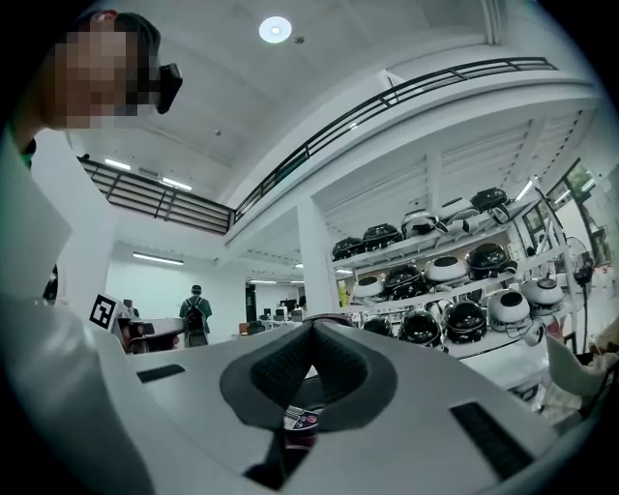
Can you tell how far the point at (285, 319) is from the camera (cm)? I'd say 580 cm.
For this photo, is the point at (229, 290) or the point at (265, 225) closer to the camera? The point at (265, 225) is closer.
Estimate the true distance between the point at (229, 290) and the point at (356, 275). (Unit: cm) About 395 cm, straight-line.
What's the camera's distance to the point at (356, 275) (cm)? About 181 cm from the camera.
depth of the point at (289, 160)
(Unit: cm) About 242 cm from the camera.
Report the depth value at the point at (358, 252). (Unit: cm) Its depth is about 129 cm.
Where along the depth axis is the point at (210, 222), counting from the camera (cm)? Close to 299 cm.
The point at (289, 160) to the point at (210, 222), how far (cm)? 230 cm or so.
